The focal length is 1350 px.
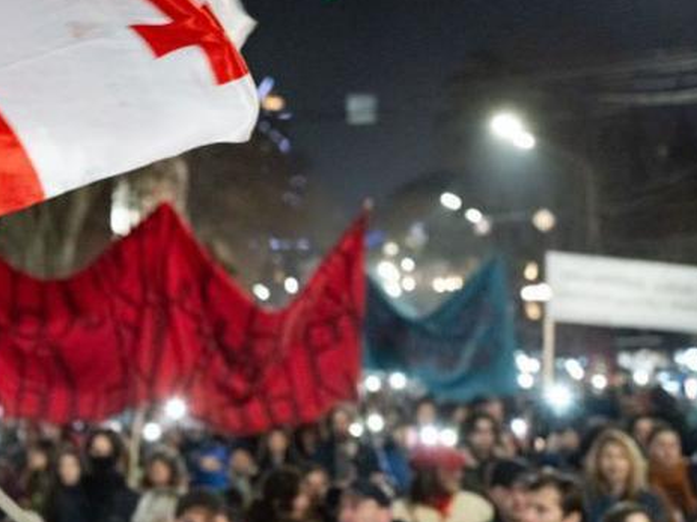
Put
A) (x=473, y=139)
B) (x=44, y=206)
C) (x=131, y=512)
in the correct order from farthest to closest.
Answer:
(x=473, y=139) > (x=44, y=206) > (x=131, y=512)

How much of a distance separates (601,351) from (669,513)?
42.1 metres

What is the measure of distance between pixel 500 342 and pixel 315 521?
5.12 meters

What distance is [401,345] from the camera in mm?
12884

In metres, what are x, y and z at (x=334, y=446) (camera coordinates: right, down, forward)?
(-0.15, 1.91, 14.02)

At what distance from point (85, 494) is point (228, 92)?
7066 mm

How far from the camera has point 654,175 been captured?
64807mm

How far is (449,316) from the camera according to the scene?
1275 centimetres

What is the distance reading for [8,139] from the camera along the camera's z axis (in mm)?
3855

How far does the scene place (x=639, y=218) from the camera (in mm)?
57196

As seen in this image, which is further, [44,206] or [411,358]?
[44,206]

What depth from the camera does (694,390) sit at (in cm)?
2431

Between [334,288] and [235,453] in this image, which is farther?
[235,453]

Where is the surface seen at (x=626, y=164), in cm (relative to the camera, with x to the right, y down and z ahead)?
(1271, -445, 6398)

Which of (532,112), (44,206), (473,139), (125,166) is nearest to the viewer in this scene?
(125,166)

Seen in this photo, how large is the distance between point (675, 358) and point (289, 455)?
36.1 m

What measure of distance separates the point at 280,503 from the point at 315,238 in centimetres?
6645

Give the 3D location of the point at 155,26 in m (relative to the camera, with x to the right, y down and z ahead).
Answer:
(-0.54, -0.67, 3.79)

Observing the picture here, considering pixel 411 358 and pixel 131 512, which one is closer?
pixel 131 512

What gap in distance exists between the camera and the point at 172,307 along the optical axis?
31.4ft

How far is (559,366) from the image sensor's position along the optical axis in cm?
4330

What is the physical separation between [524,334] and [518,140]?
33.5 metres

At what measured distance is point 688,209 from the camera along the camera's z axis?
56463 millimetres
